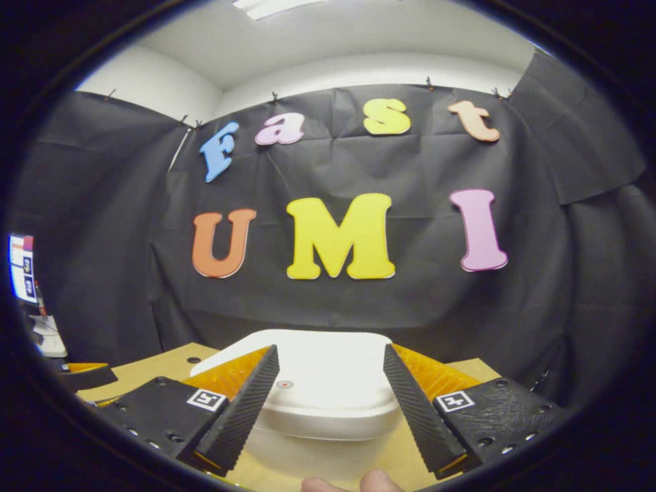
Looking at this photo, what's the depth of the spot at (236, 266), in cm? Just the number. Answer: 77.9
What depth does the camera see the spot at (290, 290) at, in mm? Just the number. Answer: 728
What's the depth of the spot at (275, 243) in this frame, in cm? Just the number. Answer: 76.4
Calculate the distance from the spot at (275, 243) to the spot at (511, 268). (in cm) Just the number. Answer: 82.8
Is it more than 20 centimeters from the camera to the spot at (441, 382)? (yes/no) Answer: No.
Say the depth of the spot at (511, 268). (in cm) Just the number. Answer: 52.0
